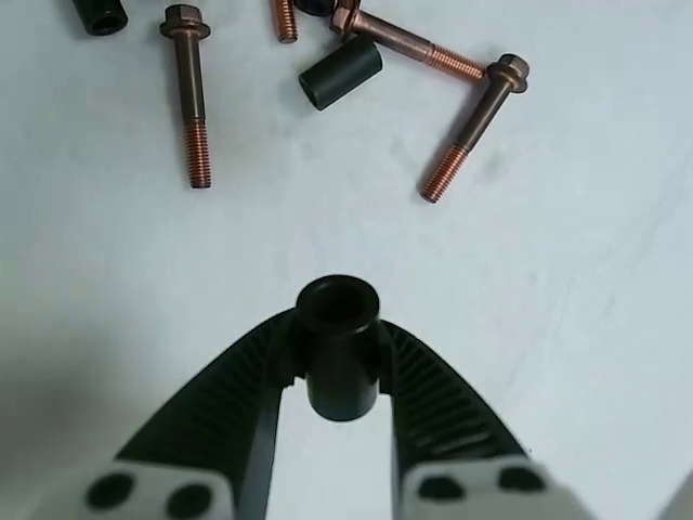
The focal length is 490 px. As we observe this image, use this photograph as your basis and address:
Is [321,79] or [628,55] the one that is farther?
[628,55]

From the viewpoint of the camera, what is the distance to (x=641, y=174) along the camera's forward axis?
239mm

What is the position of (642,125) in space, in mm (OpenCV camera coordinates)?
(145, -61, 237)

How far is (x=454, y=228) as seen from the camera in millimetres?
230

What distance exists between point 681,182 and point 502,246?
0.316ft

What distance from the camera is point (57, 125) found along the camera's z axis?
0.682ft

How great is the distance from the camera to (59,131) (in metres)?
0.208

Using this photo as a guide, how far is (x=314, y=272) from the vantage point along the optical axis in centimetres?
22.4

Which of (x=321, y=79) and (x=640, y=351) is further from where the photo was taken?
(x=640, y=351)

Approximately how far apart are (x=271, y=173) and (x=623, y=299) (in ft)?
0.595

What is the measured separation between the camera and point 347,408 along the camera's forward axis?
13.1 cm

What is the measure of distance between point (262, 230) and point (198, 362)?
0.217ft

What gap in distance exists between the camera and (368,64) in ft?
0.675

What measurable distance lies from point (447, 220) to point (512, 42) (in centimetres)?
8.7

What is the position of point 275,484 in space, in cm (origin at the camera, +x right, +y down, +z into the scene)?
(-3.1, 10.8, 23.0)

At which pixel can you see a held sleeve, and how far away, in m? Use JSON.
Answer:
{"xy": [339, 380], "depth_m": 0.123}

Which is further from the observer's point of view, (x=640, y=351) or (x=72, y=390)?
(x=640, y=351)

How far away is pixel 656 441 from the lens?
25.1cm
